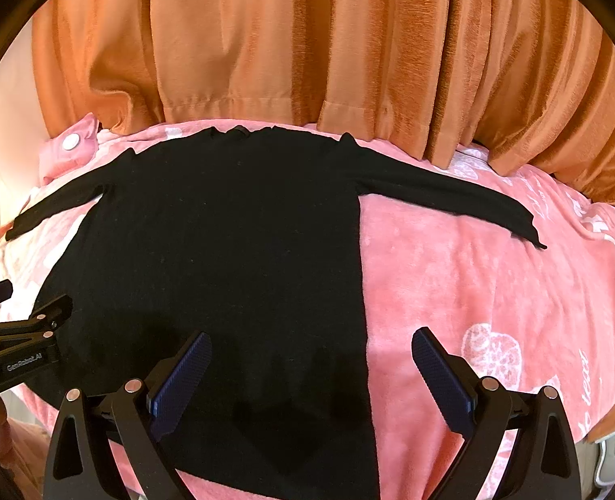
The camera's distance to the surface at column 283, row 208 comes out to 29.4 cm.
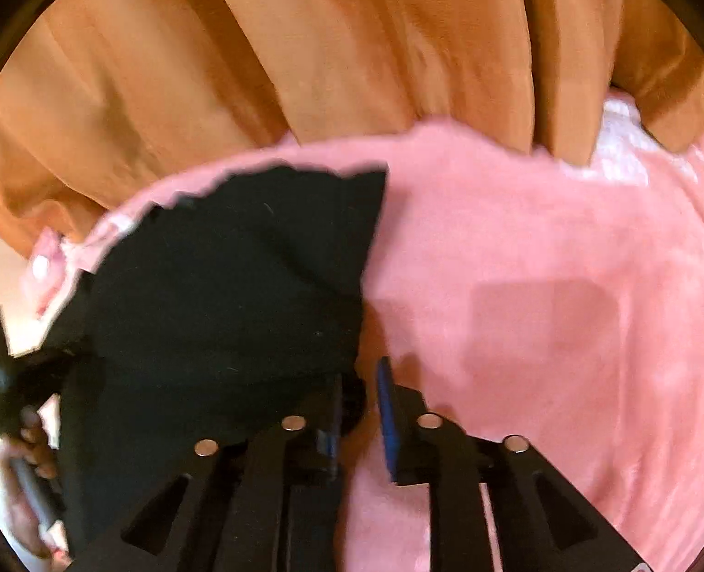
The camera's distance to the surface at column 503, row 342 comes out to 12.5 cm.
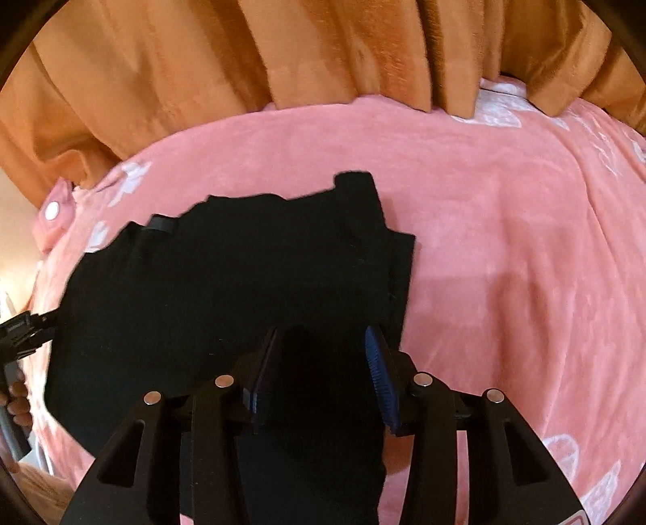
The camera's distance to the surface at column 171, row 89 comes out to 25.7 cm.
